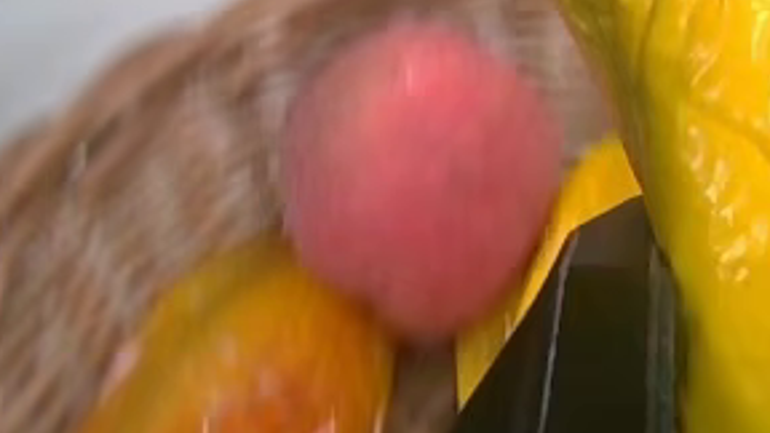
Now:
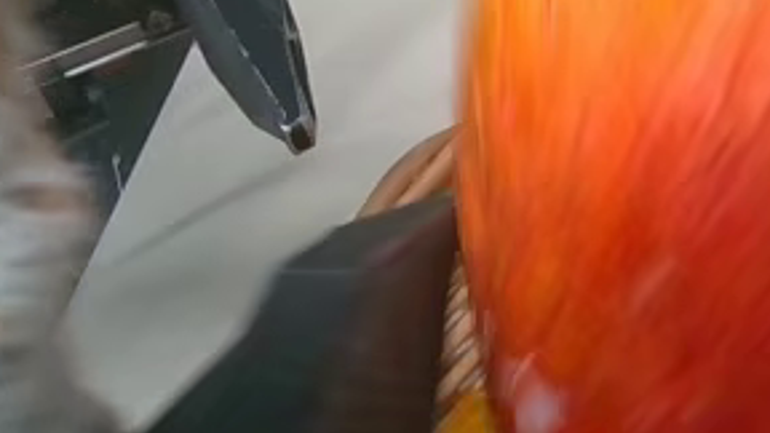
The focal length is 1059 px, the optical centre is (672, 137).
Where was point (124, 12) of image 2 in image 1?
out of view
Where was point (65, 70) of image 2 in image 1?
out of view
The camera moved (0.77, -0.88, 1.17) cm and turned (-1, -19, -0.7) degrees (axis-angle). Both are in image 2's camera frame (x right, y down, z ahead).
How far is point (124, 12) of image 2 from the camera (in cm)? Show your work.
Match in image 1: out of view, so can't triangulate
Depth ≈ 19.7 cm
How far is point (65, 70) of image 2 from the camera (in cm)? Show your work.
Match in image 1: out of view, so can't triangulate
Depth ≈ 19.5 cm
